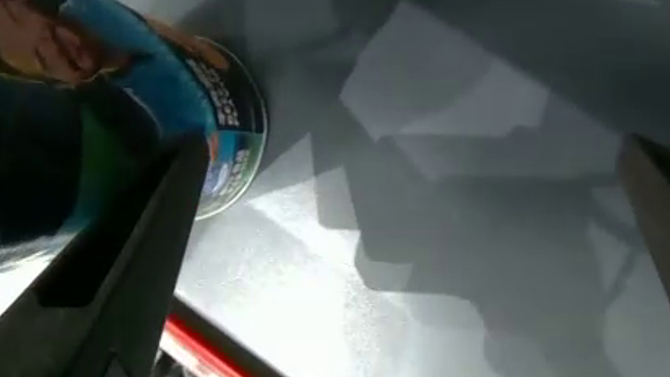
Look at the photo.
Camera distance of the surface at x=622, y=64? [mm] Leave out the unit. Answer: 195
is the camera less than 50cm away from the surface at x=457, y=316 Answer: yep
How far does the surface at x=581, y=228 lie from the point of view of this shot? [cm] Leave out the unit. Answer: 19.8
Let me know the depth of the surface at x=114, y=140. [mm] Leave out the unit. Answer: 106
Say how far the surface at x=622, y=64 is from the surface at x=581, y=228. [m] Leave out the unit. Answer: 0.066
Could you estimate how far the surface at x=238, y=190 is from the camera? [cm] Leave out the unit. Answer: 20.3
